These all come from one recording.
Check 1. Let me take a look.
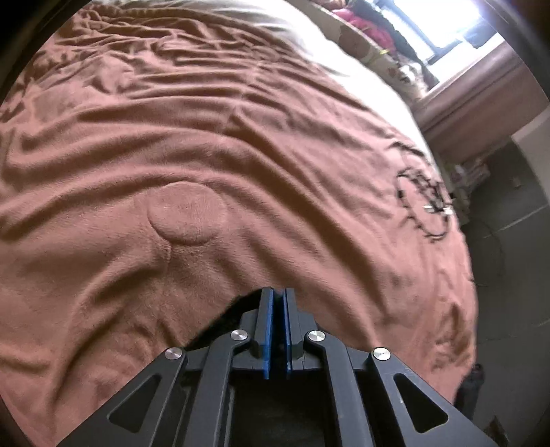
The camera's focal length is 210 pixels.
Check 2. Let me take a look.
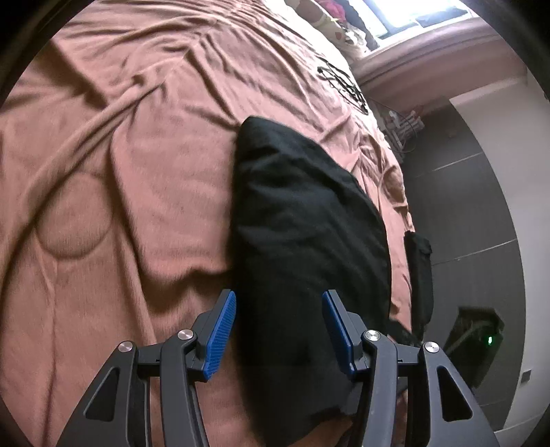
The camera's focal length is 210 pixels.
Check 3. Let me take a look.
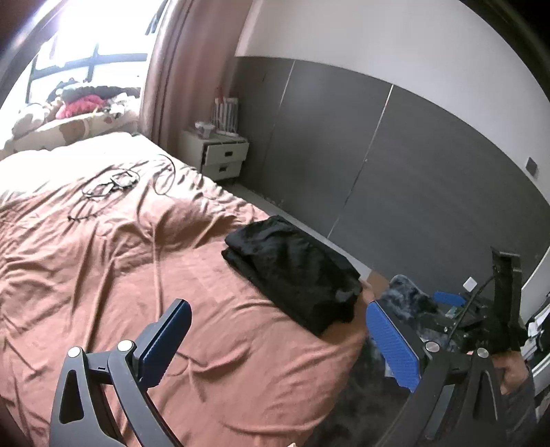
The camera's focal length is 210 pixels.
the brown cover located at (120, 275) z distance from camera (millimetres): 350
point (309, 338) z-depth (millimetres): 372
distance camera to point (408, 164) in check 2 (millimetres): 1398
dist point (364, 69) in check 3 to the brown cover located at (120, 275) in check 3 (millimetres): 1434
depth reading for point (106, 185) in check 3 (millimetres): 525
